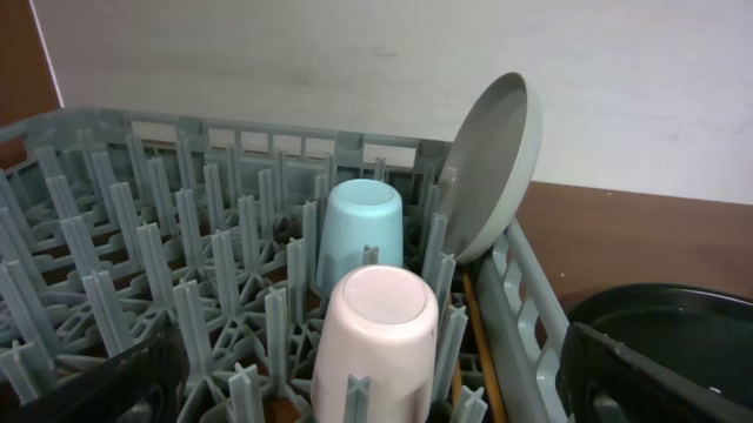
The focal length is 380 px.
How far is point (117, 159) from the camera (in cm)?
45.5
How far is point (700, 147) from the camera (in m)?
0.581
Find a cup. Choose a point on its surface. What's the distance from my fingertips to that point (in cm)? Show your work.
Where the fingertips would meet: at (373, 347), depth ≈ 9.5 cm
Cup: at (378, 342), depth ≈ 18.3 cm
Ahead = object depth − fingertip depth = 18.3 − 9.5 = 8.8 cm
Right of the fingertips ≈ 0.1 cm
Down from the fingertips ≈ 2.9 cm
Straight-line distance = √(ahead² + right² + down²) = √(8.8² + 0.1² + 2.9²) = 9.3 cm
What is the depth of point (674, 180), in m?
0.610
